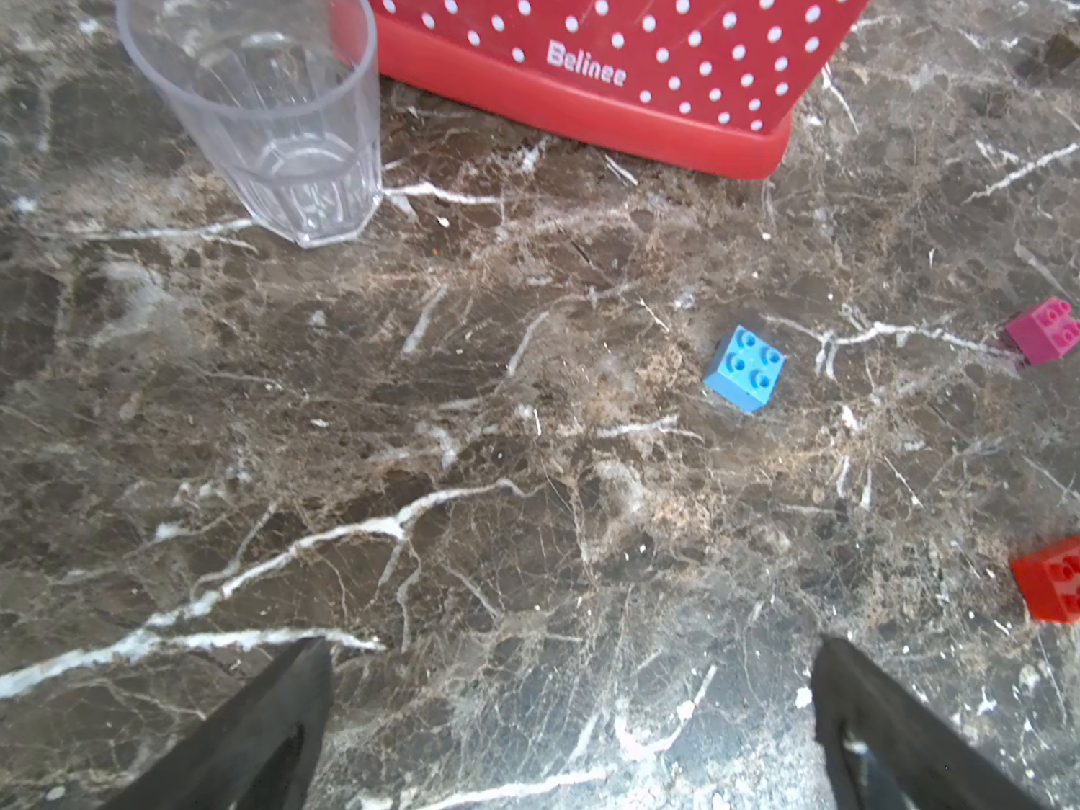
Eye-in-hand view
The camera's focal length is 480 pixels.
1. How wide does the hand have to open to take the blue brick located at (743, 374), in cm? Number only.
3.6
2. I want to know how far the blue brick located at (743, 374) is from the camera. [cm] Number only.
26.4
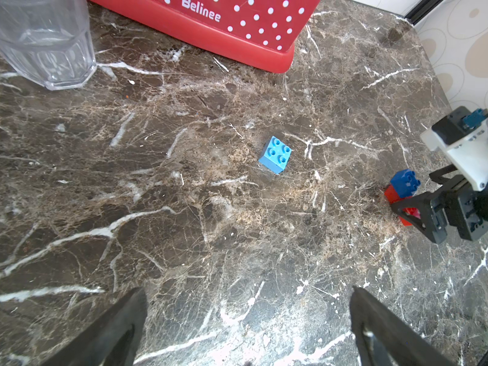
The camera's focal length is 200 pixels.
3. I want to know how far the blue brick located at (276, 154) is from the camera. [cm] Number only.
25.9
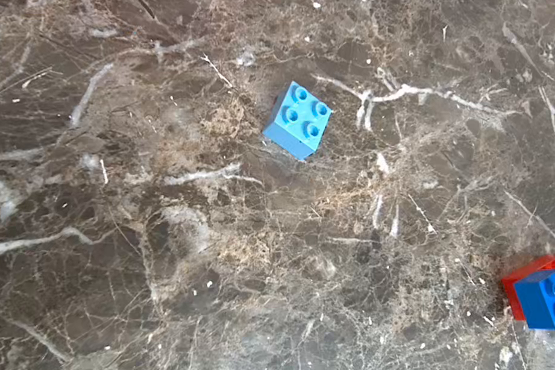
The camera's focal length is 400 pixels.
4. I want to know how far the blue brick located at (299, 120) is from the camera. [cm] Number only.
25.1
